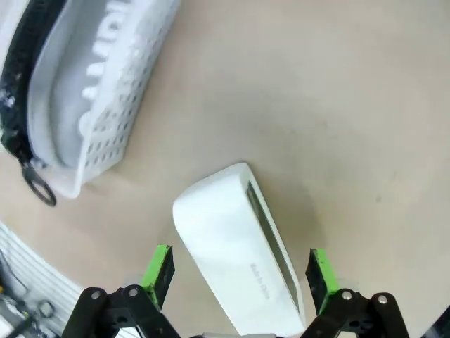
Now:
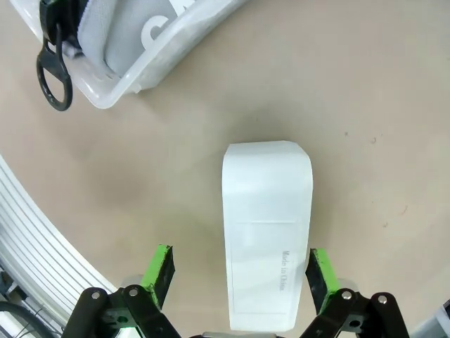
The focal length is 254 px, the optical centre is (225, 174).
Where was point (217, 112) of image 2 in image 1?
[174, 161]
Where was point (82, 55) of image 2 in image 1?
[47, 164]
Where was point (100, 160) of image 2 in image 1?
[107, 231]
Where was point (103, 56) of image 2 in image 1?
[59, 160]
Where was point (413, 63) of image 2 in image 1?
[330, 30]
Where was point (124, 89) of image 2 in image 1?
[80, 178]
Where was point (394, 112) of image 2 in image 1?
[331, 87]
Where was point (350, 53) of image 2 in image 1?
[262, 56]
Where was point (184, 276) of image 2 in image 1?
[210, 307]
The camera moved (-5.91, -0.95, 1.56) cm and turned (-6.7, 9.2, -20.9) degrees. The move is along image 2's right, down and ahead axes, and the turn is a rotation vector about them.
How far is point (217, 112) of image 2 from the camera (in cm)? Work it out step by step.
Match in image 1: (174, 161)
Lens distortion: small
Corrected for the turn = (174, 161) rotated by (6.7, -9.2, 20.9) degrees = (144, 104)
Disparity in x = 144 − 217 = -73 px
Pixels from centre = 144 − 225 = -81 px
Depth = (focal length × move right − pixels from centre × move ahead) ÷ disparity = (254 × (-5.91) − (-81) × 1.56) ÷ (-73) = (-1501.14 − (-126.36)) ÷ (-73) = -1374.78 ÷ (-73) = 18.8 cm
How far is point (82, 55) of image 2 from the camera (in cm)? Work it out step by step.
Match in image 1: (47, 164)
Lens distortion: too large to triangulate
Estimated depth ≈ 10.8 cm
